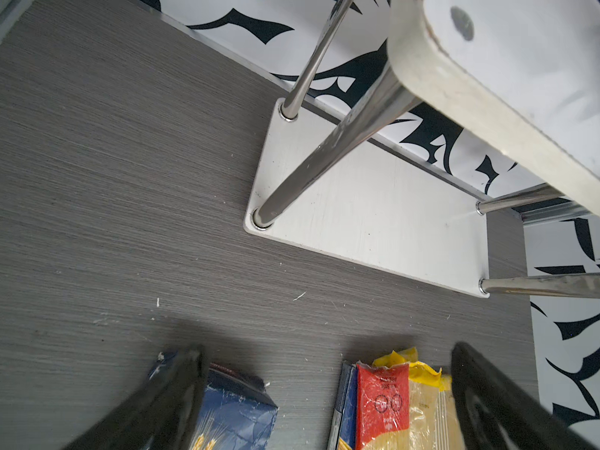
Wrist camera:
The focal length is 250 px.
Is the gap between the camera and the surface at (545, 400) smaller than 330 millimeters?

no

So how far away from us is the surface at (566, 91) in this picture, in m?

The depth is 0.104 meters.

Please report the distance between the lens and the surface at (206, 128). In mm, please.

Approximately 398 millimeters.

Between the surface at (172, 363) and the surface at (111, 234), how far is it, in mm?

303 millimeters or so.

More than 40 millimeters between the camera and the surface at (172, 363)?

yes

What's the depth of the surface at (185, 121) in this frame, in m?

It's 0.388 meters away.

